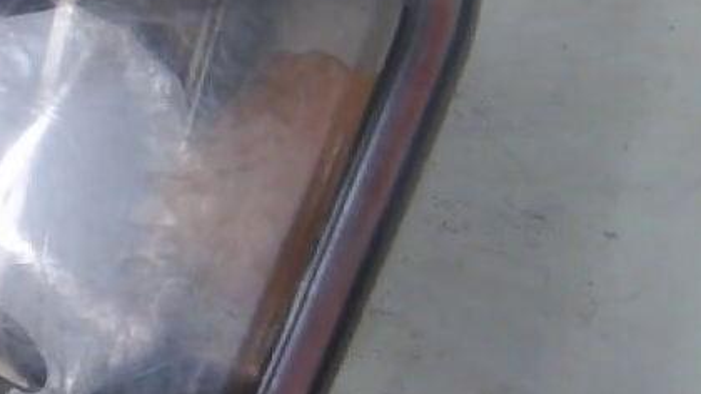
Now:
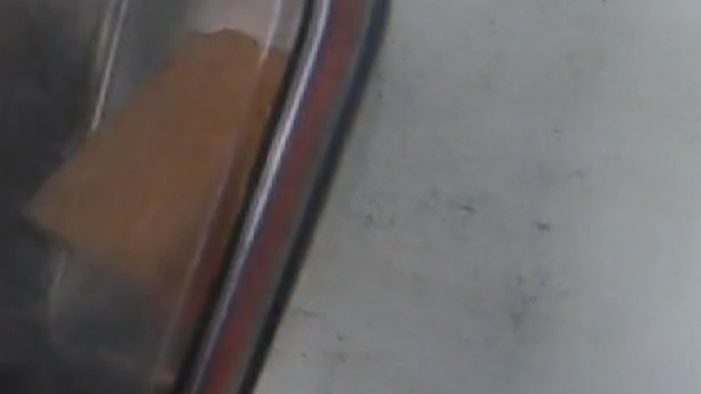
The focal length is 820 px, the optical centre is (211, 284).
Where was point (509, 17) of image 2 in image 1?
[582, 42]
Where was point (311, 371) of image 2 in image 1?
[385, 366]
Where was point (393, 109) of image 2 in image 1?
[469, 125]
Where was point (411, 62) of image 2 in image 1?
[488, 82]
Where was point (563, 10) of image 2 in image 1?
[633, 37]
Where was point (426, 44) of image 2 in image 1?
[502, 65]
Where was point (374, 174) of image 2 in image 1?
[450, 184]
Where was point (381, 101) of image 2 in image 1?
[458, 117]
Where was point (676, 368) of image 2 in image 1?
out of view
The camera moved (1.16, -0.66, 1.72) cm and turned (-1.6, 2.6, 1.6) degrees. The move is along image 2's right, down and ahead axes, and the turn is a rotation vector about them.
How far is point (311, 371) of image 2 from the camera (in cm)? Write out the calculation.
In image 1: (385, 366)
Lens distortion: small
With the camera's turn undone = (385, 366) rotated by (1.6, -2.6, -1.6) degrees = (348, 338)
Shift in x = 348 - 311 = 37 px
Pixels from centre = 348 - 211 = 137 px
Depth = (focal length * move right - pixels from centre * move ahead) / shift = (820 * 1.16 - 137 * 1.72) / 37 = (951.2 - 235.64) / 37 = 715.56 / 37 = 19.3 cm
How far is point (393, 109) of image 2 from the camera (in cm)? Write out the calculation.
In image 1: (469, 125)
Lens distortion: small
With the camera's turn undone = (469, 125) rotated by (1.6, -2.6, -1.6) degrees = (425, 97)
Shift in x = 425 - 393 = 32 px
Pixels from centre = 425 - 211 = 214 px
Depth = (focal length * move right - pixels from centre * move ahead) / shift = (820 * 1.16 - 214 * 1.72) / 32 = (951.2 - 368.08) / 32 = 583.12 / 32 = 18.2 cm
